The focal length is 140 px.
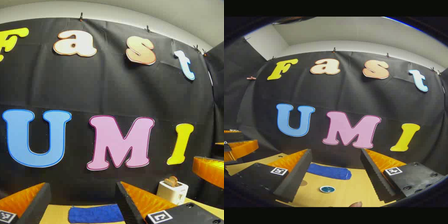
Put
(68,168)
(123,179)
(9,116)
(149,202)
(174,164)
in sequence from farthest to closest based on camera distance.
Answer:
(174,164), (123,179), (68,168), (9,116), (149,202)

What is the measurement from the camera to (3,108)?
0.524 m

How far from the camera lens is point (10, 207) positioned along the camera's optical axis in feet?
0.208

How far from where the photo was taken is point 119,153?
68.4 cm

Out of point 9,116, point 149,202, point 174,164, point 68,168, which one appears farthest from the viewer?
point 174,164

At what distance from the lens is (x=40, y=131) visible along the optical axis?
57.3cm

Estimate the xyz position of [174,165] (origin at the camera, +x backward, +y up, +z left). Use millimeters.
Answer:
(-813, -387, -441)

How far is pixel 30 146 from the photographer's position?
21.81 inches

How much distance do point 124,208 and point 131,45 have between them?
0.903 meters

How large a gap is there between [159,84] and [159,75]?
7.1 cm

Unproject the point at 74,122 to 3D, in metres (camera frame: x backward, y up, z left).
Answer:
(-0.628, -0.053, 0.171)

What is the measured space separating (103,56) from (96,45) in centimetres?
9.2

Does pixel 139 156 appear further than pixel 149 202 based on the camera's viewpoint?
Yes

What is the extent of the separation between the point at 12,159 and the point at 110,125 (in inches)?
21.18

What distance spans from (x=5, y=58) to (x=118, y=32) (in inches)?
28.21

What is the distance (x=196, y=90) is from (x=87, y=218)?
1.171 meters

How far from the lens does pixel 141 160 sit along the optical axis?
72.6 cm

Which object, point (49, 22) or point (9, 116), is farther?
point (49, 22)

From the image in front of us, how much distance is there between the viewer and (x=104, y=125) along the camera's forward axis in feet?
2.178

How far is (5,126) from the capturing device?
0.521m

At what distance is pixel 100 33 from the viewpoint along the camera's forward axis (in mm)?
739

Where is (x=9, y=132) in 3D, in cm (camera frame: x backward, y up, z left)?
(-51.9, -10.4, 47.6)

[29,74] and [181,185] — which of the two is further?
[181,185]
